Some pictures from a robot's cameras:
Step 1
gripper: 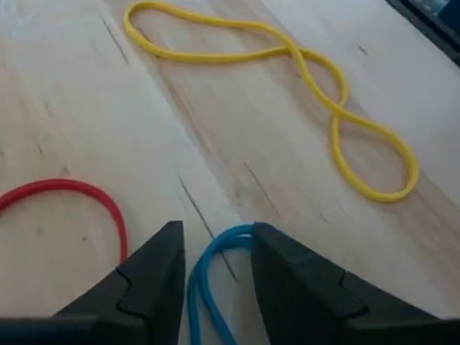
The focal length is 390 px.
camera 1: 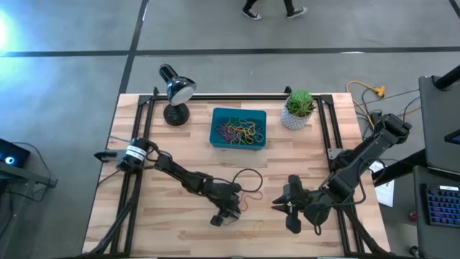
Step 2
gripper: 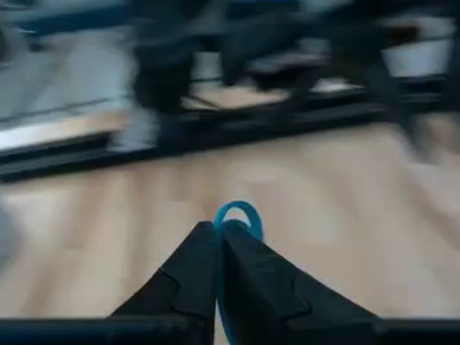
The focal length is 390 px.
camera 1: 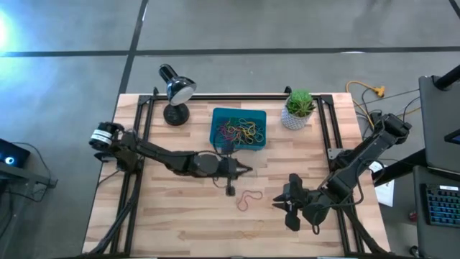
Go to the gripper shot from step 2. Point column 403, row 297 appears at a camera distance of 32.0 cm.
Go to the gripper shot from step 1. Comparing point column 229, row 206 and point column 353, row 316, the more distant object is point column 229, row 206.
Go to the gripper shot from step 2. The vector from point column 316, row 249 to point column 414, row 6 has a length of 22.9 cm.
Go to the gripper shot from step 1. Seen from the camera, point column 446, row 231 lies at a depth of 11.5 cm.
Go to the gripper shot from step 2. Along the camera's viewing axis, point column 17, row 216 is 46.4 cm out.
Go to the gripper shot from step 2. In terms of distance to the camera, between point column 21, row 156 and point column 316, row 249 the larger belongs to point column 21, row 156.
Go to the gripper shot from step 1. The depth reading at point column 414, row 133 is 13.7 cm.
